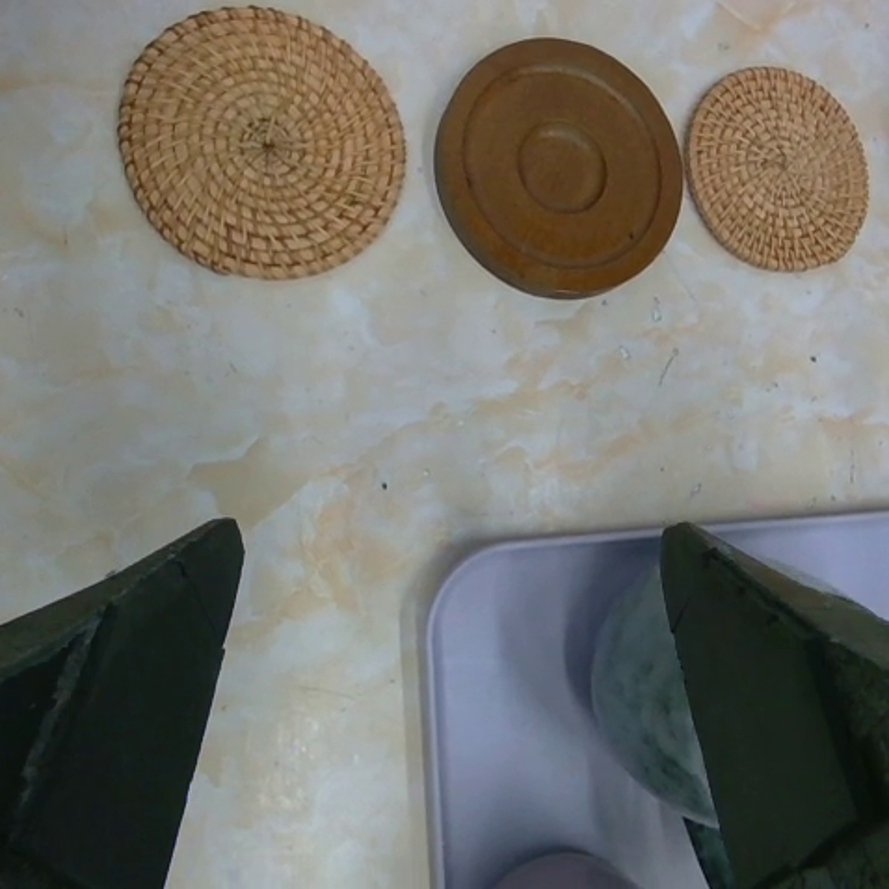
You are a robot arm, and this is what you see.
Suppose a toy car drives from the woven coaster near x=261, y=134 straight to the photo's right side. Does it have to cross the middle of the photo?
yes
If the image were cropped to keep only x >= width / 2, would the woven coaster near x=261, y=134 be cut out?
yes
